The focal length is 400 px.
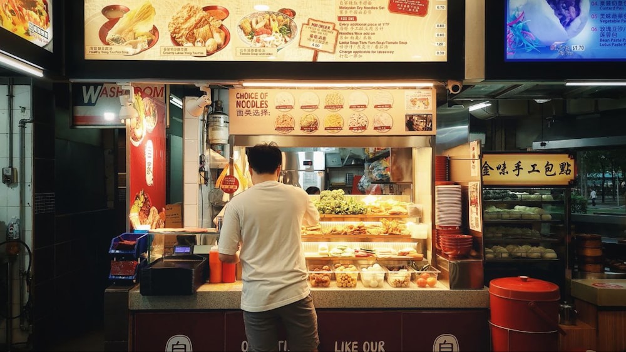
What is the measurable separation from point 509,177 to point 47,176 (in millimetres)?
6241

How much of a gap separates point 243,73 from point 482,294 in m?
3.11

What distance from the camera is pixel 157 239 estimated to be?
409 centimetres

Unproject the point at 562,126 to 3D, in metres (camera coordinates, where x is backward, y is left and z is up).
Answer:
(-9.02, -5.69, 1.13)

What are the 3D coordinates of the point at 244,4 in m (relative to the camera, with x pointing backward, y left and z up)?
(-3.71, 0.64, 1.61)

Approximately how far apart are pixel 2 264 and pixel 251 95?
4.07m

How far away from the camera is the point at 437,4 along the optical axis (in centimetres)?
376

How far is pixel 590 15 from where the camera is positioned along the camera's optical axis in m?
3.77

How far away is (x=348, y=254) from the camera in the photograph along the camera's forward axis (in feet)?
14.1

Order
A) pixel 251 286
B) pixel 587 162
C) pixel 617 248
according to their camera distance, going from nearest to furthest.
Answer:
1. pixel 251 286
2. pixel 617 248
3. pixel 587 162

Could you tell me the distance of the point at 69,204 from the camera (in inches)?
259

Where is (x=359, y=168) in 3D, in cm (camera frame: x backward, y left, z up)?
(-766, -90, 15)

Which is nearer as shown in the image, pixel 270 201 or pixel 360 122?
pixel 270 201

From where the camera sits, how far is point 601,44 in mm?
3770

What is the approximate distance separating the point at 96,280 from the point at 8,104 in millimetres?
3564

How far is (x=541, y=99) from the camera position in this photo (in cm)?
590

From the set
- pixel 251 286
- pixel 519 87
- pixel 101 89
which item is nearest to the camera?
pixel 251 286

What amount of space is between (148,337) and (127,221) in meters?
1.15

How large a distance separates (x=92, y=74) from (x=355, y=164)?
4.89 metres

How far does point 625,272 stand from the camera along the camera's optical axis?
191 inches

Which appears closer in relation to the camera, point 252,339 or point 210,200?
point 252,339

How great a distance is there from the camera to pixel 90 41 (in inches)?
147

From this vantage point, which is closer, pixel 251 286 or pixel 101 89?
pixel 251 286
